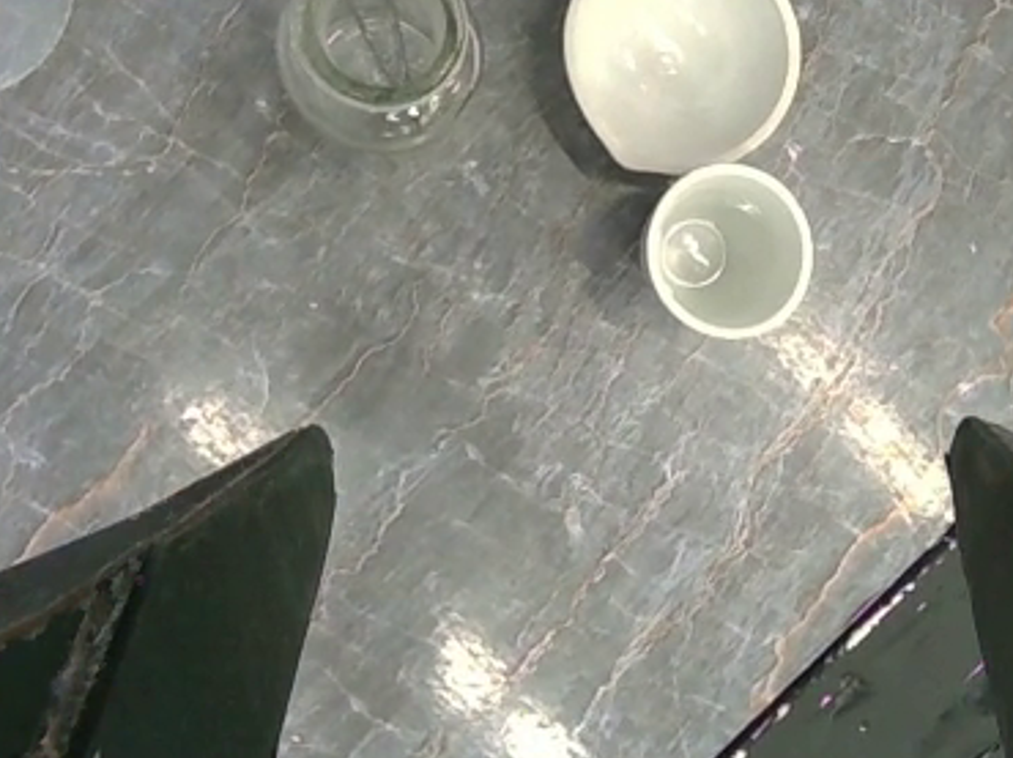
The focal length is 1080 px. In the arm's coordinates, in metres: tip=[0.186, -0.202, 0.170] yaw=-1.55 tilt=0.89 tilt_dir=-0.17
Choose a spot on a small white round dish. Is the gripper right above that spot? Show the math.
Small white round dish: at (683, 42)
Spot straight below the gripper: (523, 381)
Offset right in the image ≈ 0.043 m
Offset up in the image ≈ 0.094 m
Image right, in the arm's axes = (cos(yaw), sin(yaw)) = (cos(-1.55), sin(-1.55)) = (0.021, -1.000)
Image up, in the arm's axes = (-sin(yaw), cos(yaw)) = (1.000, 0.021)
Move = offset right × image right + offset up × image up = 0.043 × (0.021, -1.000) + 0.094 × (1.000, 0.021) = (0.095, -0.041) m
New position = tip + move = (0.186, -0.202) + (0.095, -0.041) = (0.281, -0.243) m
Distance to move = √(0.095² + (-0.041)²) = 0.103 m
Lined up (within 0.02 m)? 0.103 ≥ 0.02, so no
